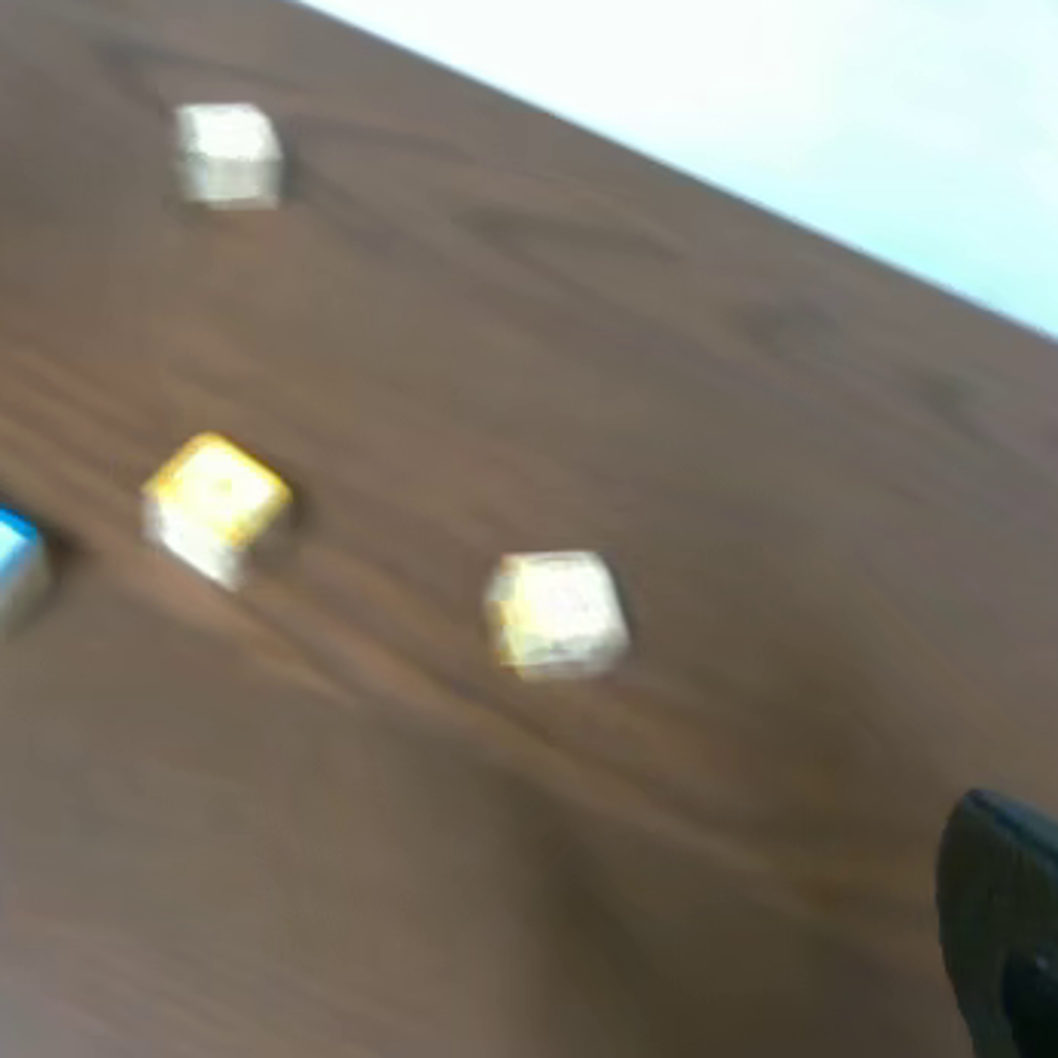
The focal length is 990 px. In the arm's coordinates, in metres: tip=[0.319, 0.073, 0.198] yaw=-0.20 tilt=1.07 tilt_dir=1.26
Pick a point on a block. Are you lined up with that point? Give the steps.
Block: at (218, 498)
Where the gripper would land, going straight down: below the picture
Gap right in the picture ≈ -0.040 m
Gap up in the picture ≈ 0.164 m
Picture right, in the arm's axes = (cos(yaw), sin(yaw)) = (cos(-0.20), sin(-0.20)) = (0.980, -0.199)
Picture up, in the arm's axes = (-sin(yaw), cos(yaw)) = (0.199, 0.980)
Move = gap right · picture right + gap up · picture up = -0.040 · (0.980, -0.199) + 0.164 · (0.199, 0.980) = (-0.007, 0.169) m
Goal = tip + move = (0.319, 0.073) + (-0.007, 0.169) = (0.312, 0.242) m
Length of the move = √((-0.007)² + 0.169²) = 0.169 m
Lined up (within 0.02 m)? 0.169 ≥ 0.02, so no
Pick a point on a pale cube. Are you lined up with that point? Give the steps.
Pale cube: at (556, 602)
Where the gripper would land, going straight down: below the picture
Gap right in the picture ≈ 0.073 m
Gap up in the picture ≈ 0.142 m
Picture right, in the arm's axes = (cos(yaw), sin(yaw)) = (cos(-0.20), sin(-0.20)) = (0.980, -0.199)
Picture up, in the arm's axes = (-sin(yaw), cos(yaw)) = (0.199, 0.980)
Move = gap right · picture right + gap up · picture up = 0.073 · (0.980, -0.199) + 0.142 · (0.199, 0.980) = (0.100, 0.125) m
Goal = tip + move = (0.319, 0.073) + (0.100, 0.125) = (0.419, 0.198) m
Length of the move = √(0.100² + 0.125²) = 0.160 m
Lined up (within 0.02 m)? 0.160 ≥ 0.02, so no
